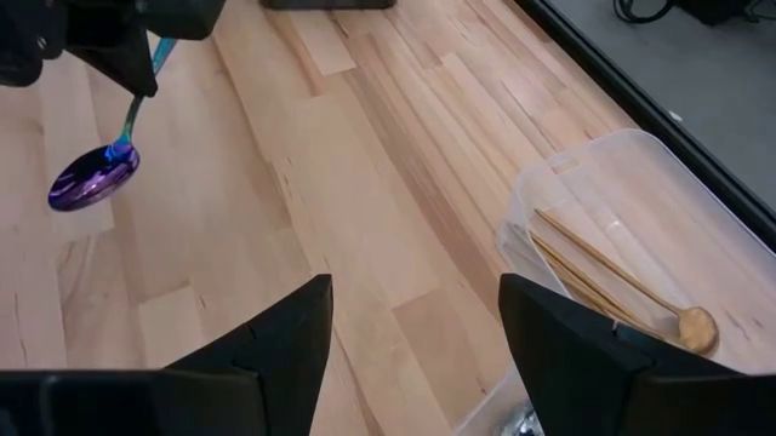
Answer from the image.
Query: Left or right of the claw is the iridescent spoon?
Result: Left
